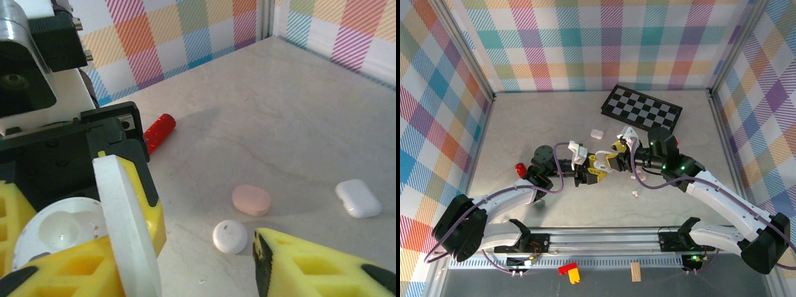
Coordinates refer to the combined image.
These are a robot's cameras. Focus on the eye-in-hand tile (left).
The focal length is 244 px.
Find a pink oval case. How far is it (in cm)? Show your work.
Position in the image: (252, 199)
Opposite edges: (232, 193), (270, 206)
Size in the image = sqrt((270 - 232)**2 + (206 - 193)**2) = 40 px
Physical size ~ 6.0 cm
Depth = focal length * physical size / size in the image = 244 * 6.0 / 40 = 36.6 cm
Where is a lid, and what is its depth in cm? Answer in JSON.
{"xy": [127, 229], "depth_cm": 7.0}
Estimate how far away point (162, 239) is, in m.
0.12
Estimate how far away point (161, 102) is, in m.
0.62
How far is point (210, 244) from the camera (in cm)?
36.1
